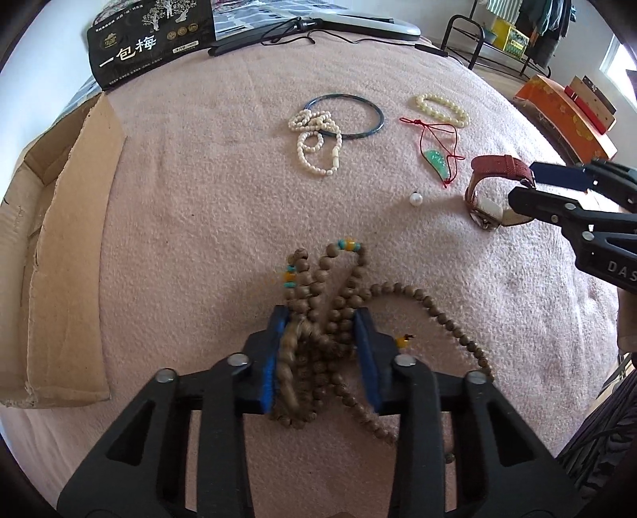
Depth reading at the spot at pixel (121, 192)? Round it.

About 15 centimeters.

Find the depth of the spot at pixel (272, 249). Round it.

About 13 centimeters.

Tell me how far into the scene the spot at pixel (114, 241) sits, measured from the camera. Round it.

About 13 centimeters.

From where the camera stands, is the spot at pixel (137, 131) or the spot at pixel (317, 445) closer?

The spot at pixel (317, 445).

